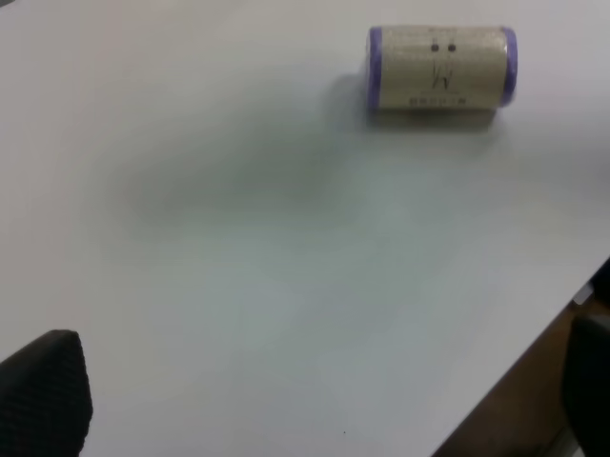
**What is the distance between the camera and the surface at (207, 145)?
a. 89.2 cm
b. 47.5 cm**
b.

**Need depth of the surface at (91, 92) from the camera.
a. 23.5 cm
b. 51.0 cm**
b.

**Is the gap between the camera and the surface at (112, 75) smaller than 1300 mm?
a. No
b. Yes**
b.

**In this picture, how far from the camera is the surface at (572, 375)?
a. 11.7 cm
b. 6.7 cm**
a.

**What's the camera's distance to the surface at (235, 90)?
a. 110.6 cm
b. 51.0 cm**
b.

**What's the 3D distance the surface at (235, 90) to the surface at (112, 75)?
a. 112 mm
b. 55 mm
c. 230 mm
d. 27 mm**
a.

